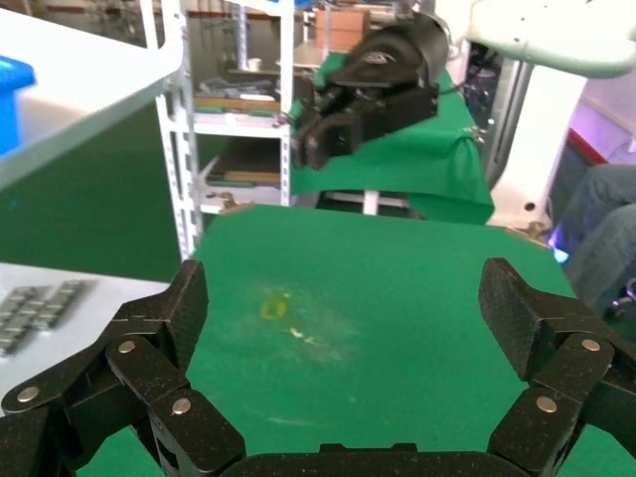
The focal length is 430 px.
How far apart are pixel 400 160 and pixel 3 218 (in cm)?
205.3

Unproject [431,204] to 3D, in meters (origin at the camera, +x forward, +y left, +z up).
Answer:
(1.506, -0.394, 0.118)

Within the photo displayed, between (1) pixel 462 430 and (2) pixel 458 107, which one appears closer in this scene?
(1) pixel 462 430

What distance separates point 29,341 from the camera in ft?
2.127

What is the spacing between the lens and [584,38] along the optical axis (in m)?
0.509

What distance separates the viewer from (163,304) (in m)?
0.127

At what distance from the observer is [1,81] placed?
0.302m

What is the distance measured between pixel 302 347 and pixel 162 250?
65.70 inches

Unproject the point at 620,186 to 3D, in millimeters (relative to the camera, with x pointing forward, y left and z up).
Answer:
(1709, -1192, 206)

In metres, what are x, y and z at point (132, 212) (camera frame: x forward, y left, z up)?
(2.293, 0.991, 0.140)

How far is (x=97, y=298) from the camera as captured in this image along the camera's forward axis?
73.6 centimetres

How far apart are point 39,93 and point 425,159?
3.708 feet

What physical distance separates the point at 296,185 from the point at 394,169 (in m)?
0.356

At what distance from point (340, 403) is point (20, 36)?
2.001 feet

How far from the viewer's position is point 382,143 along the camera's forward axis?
1.389 m

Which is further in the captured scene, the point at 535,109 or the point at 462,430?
the point at 535,109

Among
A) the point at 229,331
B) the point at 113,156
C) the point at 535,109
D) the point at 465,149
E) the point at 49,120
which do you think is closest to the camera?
the point at 49,120

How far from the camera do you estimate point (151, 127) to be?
3.336m

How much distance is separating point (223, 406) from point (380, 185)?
1143mm

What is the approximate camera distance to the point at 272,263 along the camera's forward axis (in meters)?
0.667

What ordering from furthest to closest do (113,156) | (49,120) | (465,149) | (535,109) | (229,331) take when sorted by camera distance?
(113,156), (535,109), (465,149), (229,331), (49,120)

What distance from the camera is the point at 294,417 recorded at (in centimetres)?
44.7

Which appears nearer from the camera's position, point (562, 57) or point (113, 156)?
point (562, 57)
